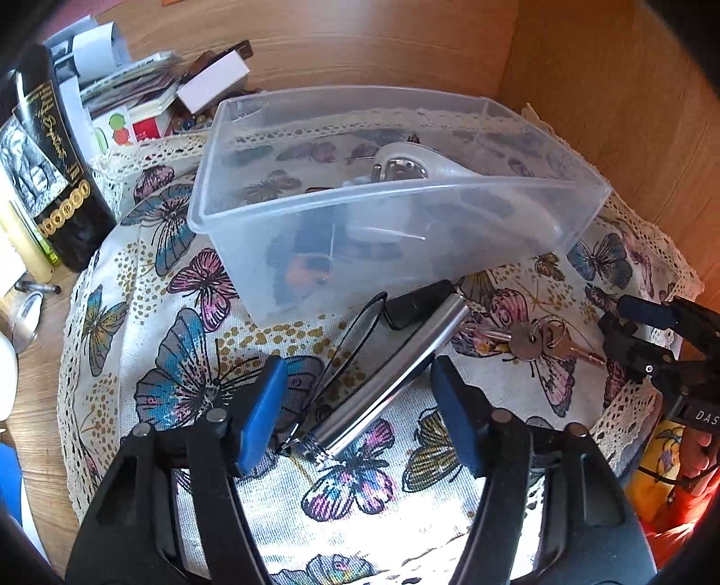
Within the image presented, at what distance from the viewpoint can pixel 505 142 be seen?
21.9 cm

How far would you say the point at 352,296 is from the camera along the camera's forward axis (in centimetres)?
13.6

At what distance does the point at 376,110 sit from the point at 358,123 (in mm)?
21

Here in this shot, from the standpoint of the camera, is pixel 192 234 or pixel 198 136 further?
pixel 198 136

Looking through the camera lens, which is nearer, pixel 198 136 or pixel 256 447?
pixel 256 447

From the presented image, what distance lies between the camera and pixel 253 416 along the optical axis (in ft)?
0.243

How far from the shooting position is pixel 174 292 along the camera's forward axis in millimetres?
135

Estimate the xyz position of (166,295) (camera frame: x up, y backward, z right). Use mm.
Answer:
(-3, -133, -113)

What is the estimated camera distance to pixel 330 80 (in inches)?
11.23

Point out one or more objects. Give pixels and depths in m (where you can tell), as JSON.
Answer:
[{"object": "clear plastic bin", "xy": [401, 189]}, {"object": "silver metal tube", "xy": [405, 369], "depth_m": 0.111}, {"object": "butterfly tablecloth", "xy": [149, 342], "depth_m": 0.115}, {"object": "white opener", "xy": [405, 164], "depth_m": 0.175}]

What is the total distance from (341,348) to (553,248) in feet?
0.605

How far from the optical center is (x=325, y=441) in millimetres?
93

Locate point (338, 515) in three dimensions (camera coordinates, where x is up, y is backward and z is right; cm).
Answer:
(-8.9, -8.2, -0.9)

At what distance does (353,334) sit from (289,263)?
0.166ft

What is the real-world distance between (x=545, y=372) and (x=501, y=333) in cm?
3.6

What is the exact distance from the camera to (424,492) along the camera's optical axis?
0.090m

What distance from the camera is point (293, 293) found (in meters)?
0.117

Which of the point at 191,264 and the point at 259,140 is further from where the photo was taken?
the point at 259,140
